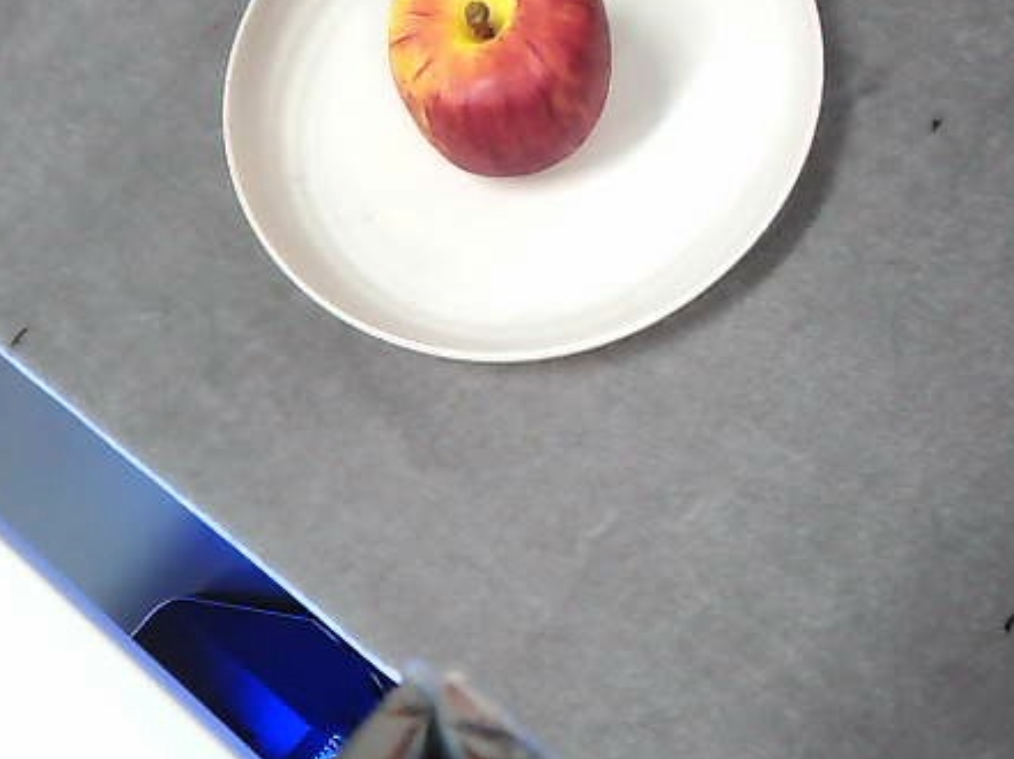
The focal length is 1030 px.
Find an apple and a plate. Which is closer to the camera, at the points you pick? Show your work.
Apple: at (500, 33), depth ≈ 30.8 cm
Plate: at (449, 263), depth ≈ 36.0 cm
Depths: 30.8 < 36.0
Closer to the camera: apple
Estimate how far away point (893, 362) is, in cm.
33.0
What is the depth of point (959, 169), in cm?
34.0
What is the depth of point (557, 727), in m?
0.32
